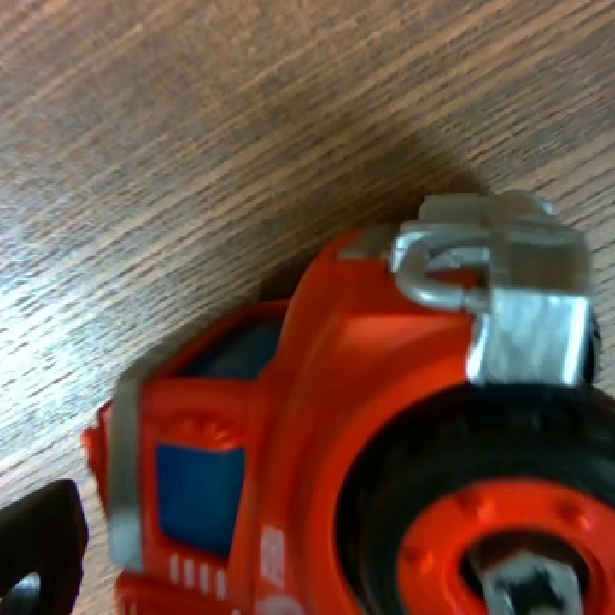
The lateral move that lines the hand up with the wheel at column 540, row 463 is 15 millimetres to the right.
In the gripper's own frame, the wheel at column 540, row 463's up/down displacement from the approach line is 40 millimetres up.
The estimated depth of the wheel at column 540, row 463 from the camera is 45 millimetres.
